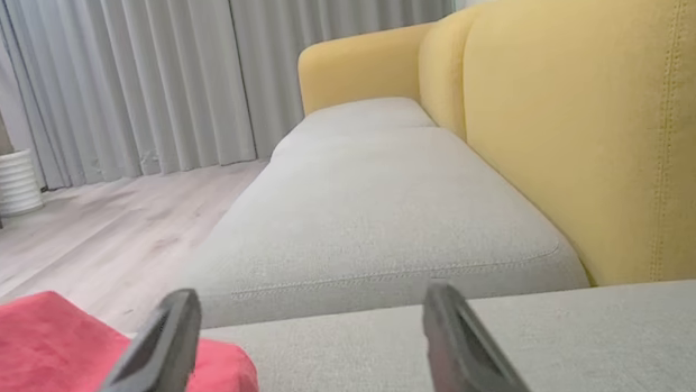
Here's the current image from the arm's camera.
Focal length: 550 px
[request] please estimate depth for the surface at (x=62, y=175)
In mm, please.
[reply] The camera is 4094 mm from the surface at (x=62, y=175).
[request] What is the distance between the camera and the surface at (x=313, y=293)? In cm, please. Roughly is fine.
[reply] It's 69 cm away.
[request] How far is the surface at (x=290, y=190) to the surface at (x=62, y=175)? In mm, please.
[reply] About 3670 mm, straight-line.
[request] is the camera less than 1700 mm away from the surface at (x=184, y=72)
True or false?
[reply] false
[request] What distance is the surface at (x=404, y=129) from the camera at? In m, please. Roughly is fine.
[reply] Maybe 1.63 m.
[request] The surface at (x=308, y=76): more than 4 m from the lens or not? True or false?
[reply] false
